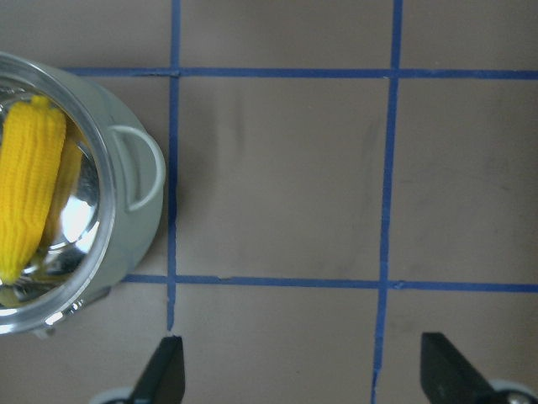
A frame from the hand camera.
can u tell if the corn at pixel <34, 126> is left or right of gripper Left!
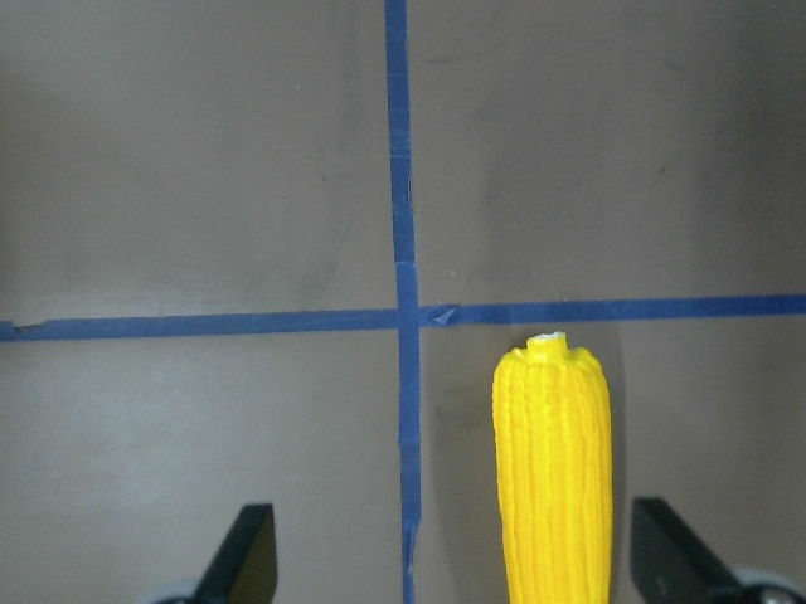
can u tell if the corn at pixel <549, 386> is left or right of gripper Right!
